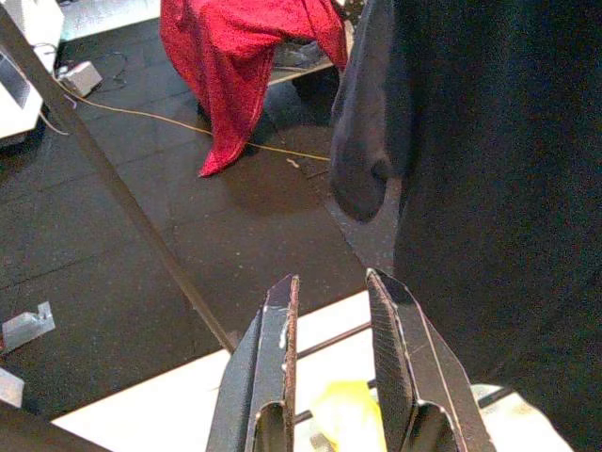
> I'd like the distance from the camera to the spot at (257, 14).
41.7 inches
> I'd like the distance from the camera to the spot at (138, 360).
34.1 inches
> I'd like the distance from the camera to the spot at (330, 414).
24.9 inches
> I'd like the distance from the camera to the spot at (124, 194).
17.0 inches
